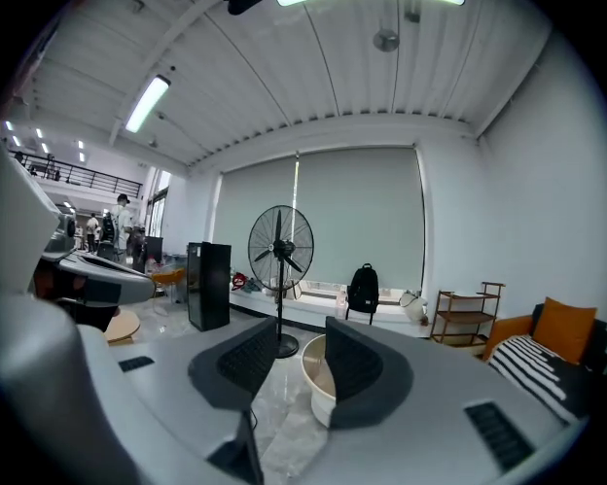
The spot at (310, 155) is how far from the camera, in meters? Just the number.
1.912
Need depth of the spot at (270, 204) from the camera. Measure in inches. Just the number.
80.7
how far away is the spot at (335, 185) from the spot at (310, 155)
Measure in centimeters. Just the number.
61.4
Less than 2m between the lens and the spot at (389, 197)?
Yes
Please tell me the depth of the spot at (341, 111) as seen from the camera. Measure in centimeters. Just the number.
143.4
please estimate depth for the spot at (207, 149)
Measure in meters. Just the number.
2.080
